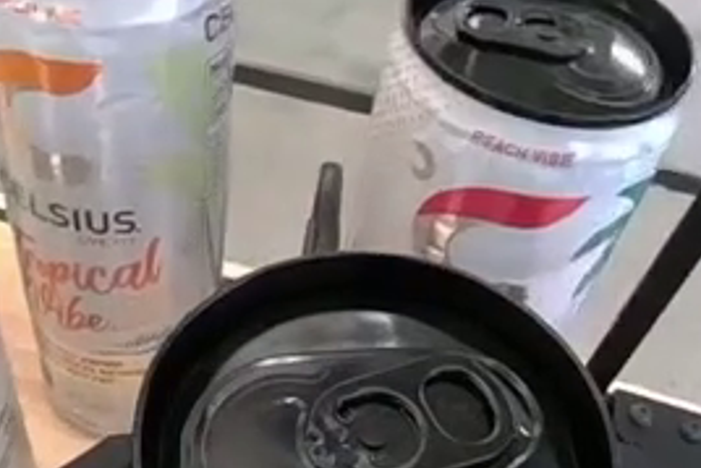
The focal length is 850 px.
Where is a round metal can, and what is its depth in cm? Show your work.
Position in the image: (540, 69)
Opposite edges: (383, 74), (650, 175)
Size in pixels = √((650 - 383)² + (175 - 74)²) = 285 px
Actual size ≈ 5.3 cm
Depth = focal length × actual size / size in pixels = 850 × 5.3 / 285 = 15.8 cm
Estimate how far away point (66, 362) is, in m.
0.24
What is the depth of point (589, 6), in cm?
16.4
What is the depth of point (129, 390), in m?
0.25
